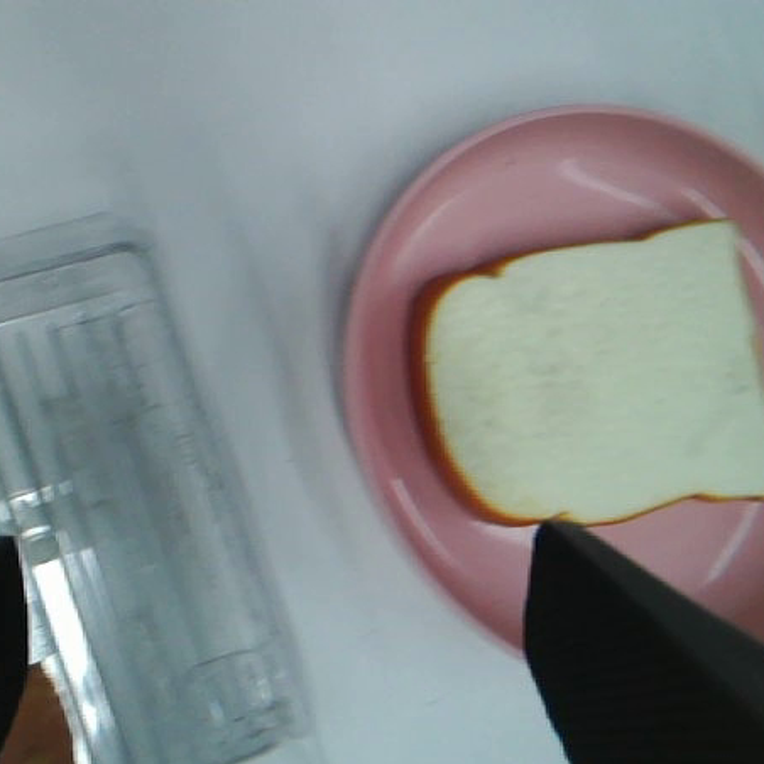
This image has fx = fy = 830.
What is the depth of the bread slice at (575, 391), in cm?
31.4
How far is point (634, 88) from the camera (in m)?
0.346
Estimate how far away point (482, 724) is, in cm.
31.1
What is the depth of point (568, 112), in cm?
30.3
